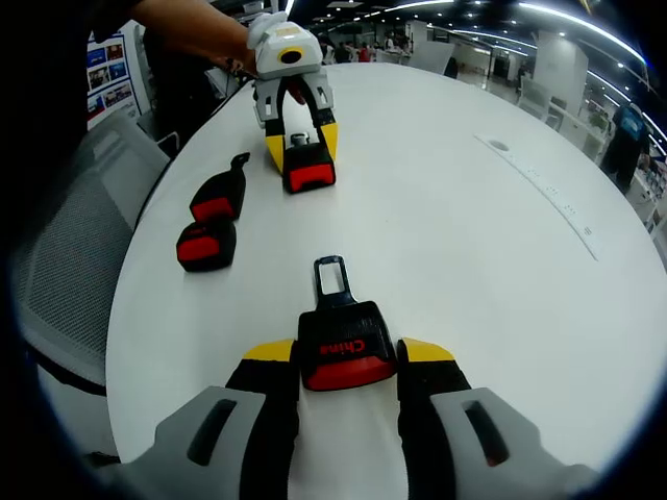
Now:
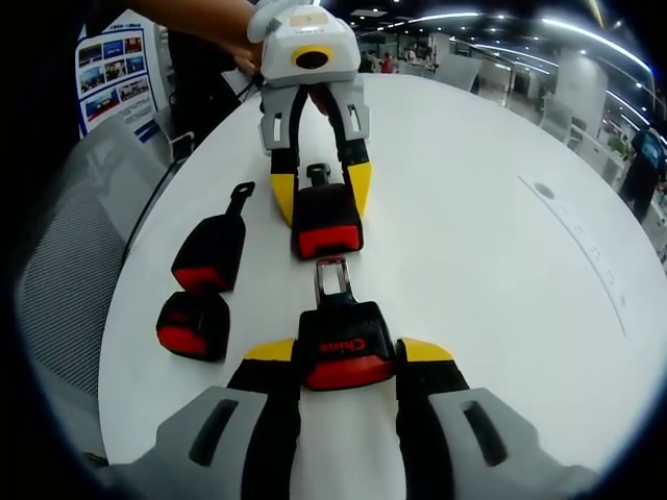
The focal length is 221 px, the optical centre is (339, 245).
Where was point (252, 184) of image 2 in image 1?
[248, 154]
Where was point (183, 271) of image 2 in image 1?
[199, 205]
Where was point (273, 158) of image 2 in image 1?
[266, 127]
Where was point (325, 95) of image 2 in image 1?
[300, 82]
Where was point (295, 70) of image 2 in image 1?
[280, 65]
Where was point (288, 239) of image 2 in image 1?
[280, 183]
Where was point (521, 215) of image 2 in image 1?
[474, 160]
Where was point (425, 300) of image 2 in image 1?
[387, 210]
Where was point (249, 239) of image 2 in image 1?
[249, 188]
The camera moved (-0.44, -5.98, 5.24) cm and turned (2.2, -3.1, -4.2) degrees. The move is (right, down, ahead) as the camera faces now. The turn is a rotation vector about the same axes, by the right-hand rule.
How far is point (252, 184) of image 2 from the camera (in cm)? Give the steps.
In image 1: (248, 154)
Lens distortion: too large to triangulate
Estimated depth ≈ 25.7 cm
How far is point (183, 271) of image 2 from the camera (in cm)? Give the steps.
In image 1: (199, 205)
Lens distortion: too large to triangulate
Estimated depth ≈ 13.5 cm
